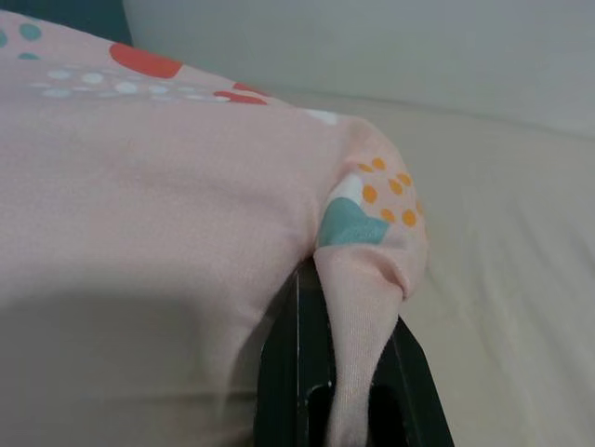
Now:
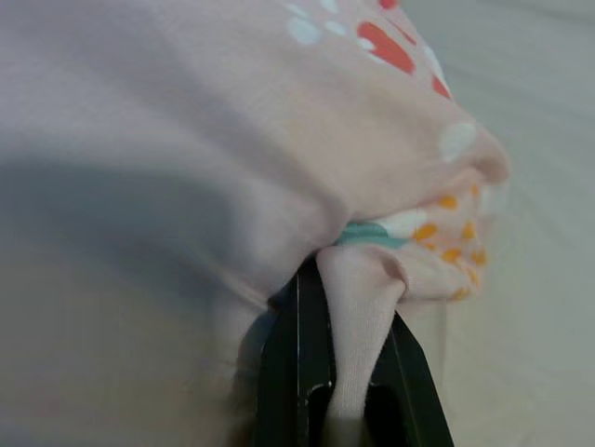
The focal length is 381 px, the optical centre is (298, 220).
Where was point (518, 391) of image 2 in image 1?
hidden
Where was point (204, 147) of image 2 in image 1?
out of view
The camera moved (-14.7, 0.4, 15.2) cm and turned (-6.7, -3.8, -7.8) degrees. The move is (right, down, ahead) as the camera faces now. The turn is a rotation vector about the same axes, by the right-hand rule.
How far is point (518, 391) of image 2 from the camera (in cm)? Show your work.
Match in image 1: hidden, so can't triangulate
Depth by eye ≈ 22.8 cm
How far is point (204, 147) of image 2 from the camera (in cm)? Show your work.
Match in image 1: out of view, so can't triangulate
Depth by eye ≈ 7.3 cm
